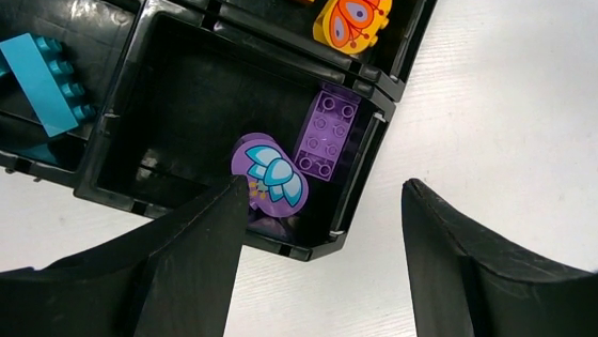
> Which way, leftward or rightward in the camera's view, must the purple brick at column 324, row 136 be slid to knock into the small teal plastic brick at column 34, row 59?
Leftward.
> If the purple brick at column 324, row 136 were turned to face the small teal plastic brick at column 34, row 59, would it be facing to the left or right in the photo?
Left.
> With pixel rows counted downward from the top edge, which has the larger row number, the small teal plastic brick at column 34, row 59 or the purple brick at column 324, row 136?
The purple brick.
